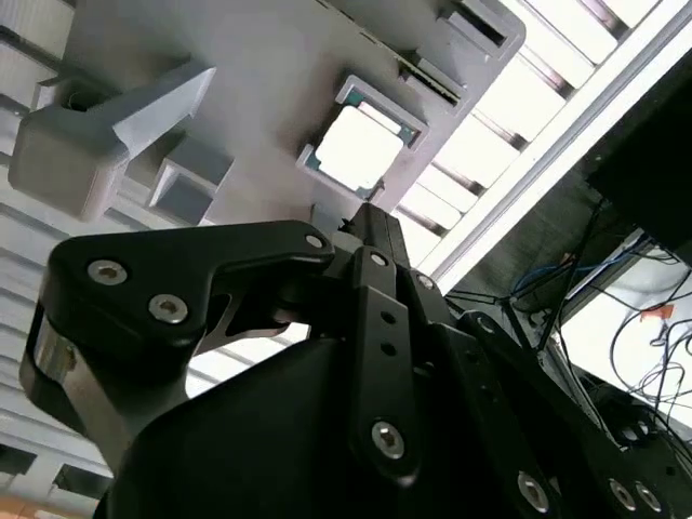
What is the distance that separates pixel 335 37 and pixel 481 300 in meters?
1.319

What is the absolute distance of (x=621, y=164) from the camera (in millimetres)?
1169

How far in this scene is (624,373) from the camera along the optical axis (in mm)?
1495

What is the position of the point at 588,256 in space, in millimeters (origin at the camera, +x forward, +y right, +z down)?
(1334, 766, -2)

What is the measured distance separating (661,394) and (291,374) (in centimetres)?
193.7

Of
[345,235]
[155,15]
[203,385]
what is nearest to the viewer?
[345,235]

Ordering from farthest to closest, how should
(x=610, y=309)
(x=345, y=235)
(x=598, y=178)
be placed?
(x=610, y=309) → (x=598, y=178) → (x=345, y=235)

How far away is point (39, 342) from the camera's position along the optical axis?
7.9 cm

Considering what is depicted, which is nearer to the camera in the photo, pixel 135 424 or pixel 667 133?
pixel 135 424

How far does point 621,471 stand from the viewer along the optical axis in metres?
0.082

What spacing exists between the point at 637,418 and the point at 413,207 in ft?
6.199

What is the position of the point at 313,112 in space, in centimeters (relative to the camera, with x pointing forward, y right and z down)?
(30.1, -2.2, -10.1)

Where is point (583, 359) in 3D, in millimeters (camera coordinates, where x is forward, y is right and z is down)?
(1455, 817, 349)

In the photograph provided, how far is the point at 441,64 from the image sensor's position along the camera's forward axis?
0.282 m

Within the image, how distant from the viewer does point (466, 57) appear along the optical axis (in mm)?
280

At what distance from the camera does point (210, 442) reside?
0.058 metres

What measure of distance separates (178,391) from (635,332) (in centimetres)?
163.3

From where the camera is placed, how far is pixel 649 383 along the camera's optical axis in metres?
1.508

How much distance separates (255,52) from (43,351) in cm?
25.2

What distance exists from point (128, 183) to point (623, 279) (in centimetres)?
134.6

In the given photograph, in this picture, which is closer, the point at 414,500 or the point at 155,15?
the point at 414,500

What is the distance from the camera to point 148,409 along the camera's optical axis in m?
0.067
